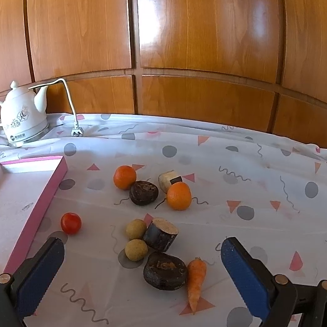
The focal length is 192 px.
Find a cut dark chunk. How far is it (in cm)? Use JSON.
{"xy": [161, 233], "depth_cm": 20.7}
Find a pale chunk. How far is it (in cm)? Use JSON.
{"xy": [169, 179], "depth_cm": 29.5}
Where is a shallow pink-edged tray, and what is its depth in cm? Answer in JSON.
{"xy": [54, 179], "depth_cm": 30.6}
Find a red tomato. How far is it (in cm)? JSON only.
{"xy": [71, 223], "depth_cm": 23.5}
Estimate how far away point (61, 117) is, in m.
0.56
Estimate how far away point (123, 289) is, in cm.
18.2
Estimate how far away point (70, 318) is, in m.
0.15
